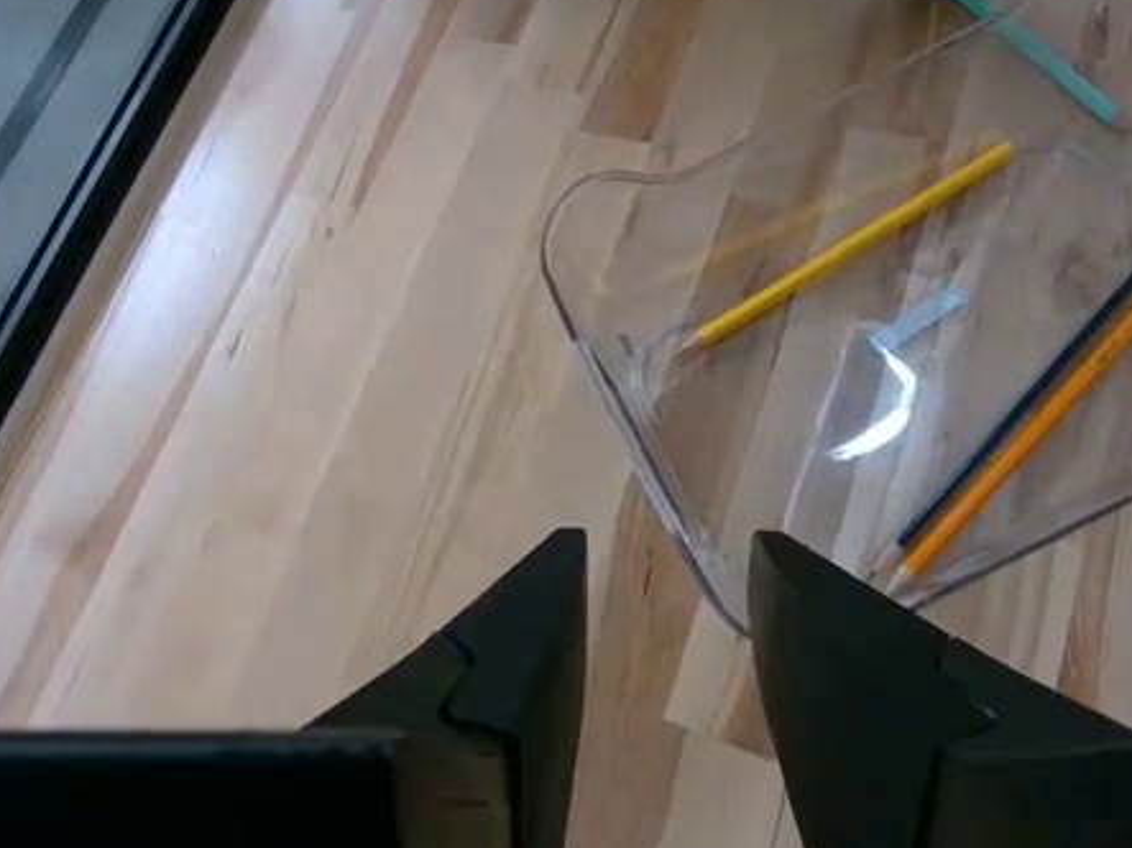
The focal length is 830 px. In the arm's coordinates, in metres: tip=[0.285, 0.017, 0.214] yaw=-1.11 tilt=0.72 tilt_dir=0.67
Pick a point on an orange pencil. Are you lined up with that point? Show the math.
Orange pencil: pixel (1061, 399)
Going straight down, the gripper lands at: (742, 680)
Gap right in the image ≈ 0.133 m
Gap up in the image ≈ 0.106 m
Image right, in the arm's axes = (cos(yaw), sin(yaw)) = (cos(-1.11), sin(-1.11)) = (0.445, -0.896)
Image up, in the arm's axes = (-sin(yaw), cos(yaw)) = (0.896, 0.445)
Move = gap right × image right + gap up × image up = 0.133 × (0.445, -0.896) + 0.106 × (0.896, 0.445) = (0.154, -0.072) m
Goal = tip + move = (0.285, 0.017) + (0.154, -0.072) = (0.439, -0.055) m
Distance to move = √(0.154² + (-0.072)²) = 0.170 m
Lined up (within 0.02 m)? 0.170 ≥ 0.02, so no
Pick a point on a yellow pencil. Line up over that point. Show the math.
Yellow pencil: pixel (857, 243)
Going straight down, the gripper lands at: (742, 680)
Gap right in the image ≈ 0.061 m
Gap up in the image ≈ 0.183 m
Image right, in the arm's axes = (cos(yaw), sin(yaw)) = (cos(-1.11), sin(-1.11)) = (0.445, -0.896)
Image up, in the arm's axes = (-sin(yaw), cos(yaw)) = (0.896, 0.445)
Move = gap right × image right + gap up × image up = 0.061 × (0.445, -0.896) + 0.183 × (0.896, 0.445) = (0.191, 0.027) m
Goal = tip + move = (0.285, 0.017) + (0.191, 0.027) = (0.476, 0.044) m
Distance to move = √(0.191² + 0.027²) = 0.193 m
Lined up before moving (within 0.02 m)? 0.193 ≥ 0.02, so no
